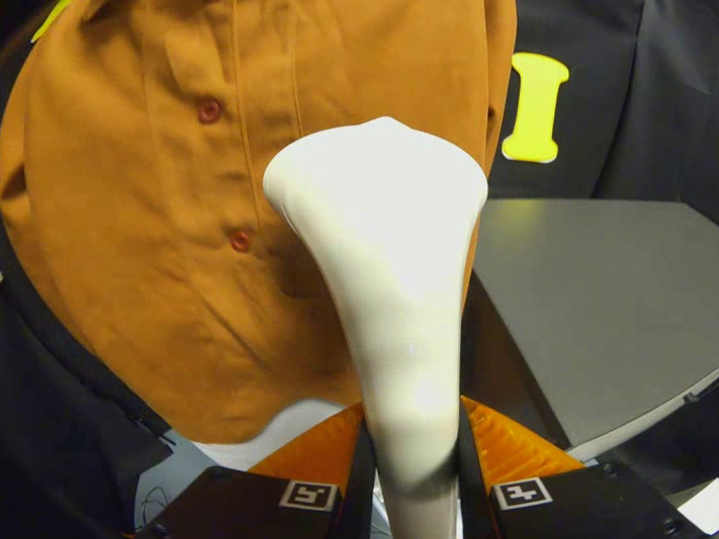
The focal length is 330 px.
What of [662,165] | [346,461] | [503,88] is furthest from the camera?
[662,165]

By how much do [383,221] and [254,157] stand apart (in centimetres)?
11.3

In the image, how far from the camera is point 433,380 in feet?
0.357

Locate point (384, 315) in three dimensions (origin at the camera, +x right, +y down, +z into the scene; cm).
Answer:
(0.8, 1.8, 11.3)

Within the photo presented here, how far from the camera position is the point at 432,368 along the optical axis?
0.110m

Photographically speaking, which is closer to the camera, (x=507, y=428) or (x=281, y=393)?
(x=507, y=428)

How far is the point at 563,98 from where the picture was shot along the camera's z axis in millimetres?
592

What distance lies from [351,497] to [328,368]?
20.5 cm

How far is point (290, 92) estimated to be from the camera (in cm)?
16.3

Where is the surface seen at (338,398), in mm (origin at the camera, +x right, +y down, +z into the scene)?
(-25, 143, 299)

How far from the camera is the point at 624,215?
33.2 cm

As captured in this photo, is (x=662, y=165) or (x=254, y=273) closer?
(x=254, y=273)

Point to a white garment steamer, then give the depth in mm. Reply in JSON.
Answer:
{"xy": [394, 261], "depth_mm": 114}

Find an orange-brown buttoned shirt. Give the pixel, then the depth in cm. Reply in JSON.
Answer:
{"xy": [167, 190], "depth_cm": 18.7}

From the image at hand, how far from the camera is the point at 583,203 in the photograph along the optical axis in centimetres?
35.8

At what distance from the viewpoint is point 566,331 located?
0.192 metres

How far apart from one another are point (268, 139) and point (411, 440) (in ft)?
0.615

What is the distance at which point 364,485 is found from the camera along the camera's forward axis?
0.080 metres

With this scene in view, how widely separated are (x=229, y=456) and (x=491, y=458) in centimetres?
39.2
